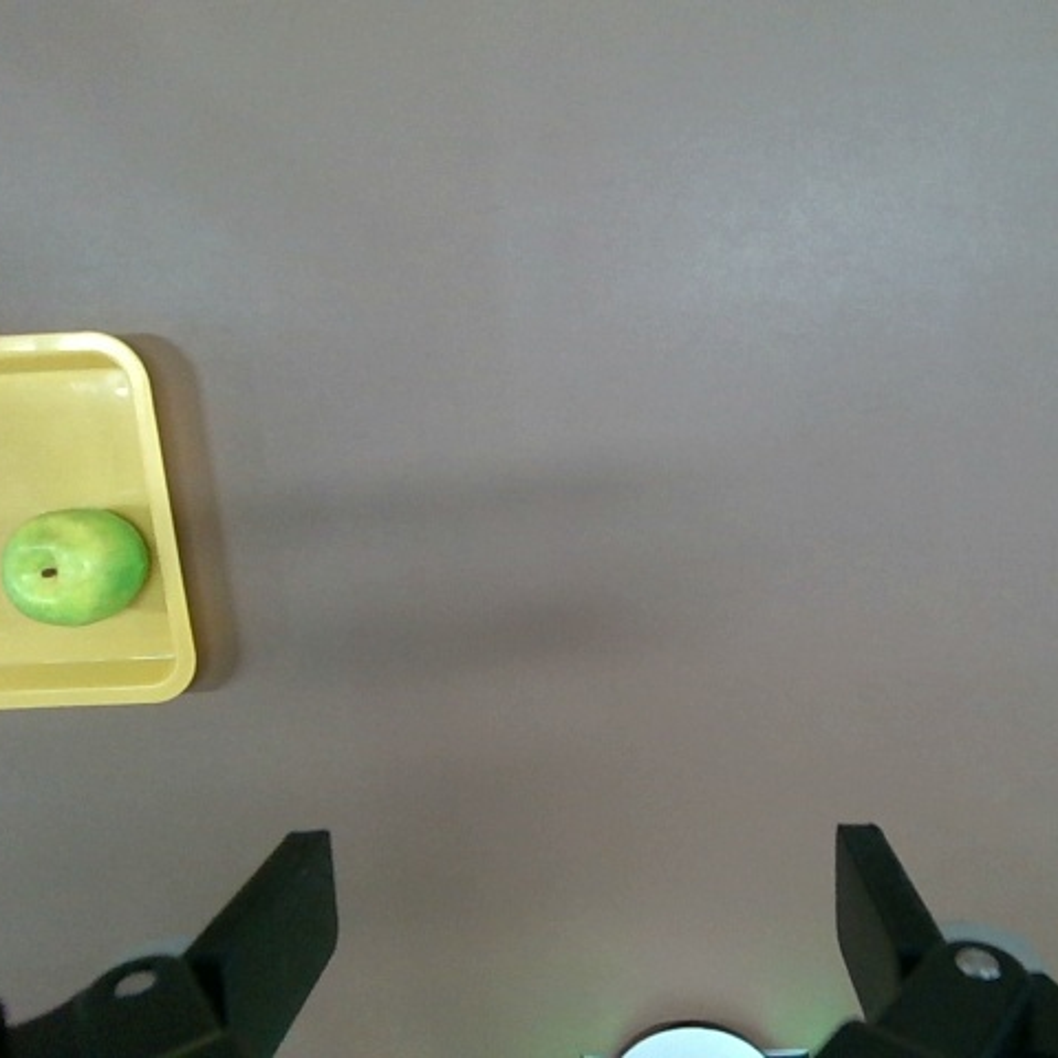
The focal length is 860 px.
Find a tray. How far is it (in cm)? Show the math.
Location: (42, 417)
Opposite edges: (51, 333), (64, 704)
Size in the image = √((64 − 51)² + (704 − 333)²) = 371 px
Actual size ≈ 26.7 cm
Depth = focal length × actual size / size in the image = 860 × 26.7 / 371 = 61.9 cm
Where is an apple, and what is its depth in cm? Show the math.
Location: (71, 563)
Opposite edges: (76, 510), (76, 624)
Size in the image = 624 − 510 = 114 px
Actual size ≈ 7.7 cm
Depth = focal length × actual size / size in the image = 860 × 7.7 / 114 = 58.1 cm
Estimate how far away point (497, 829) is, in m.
0.662
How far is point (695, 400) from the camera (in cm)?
58.5
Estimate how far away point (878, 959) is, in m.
0.124
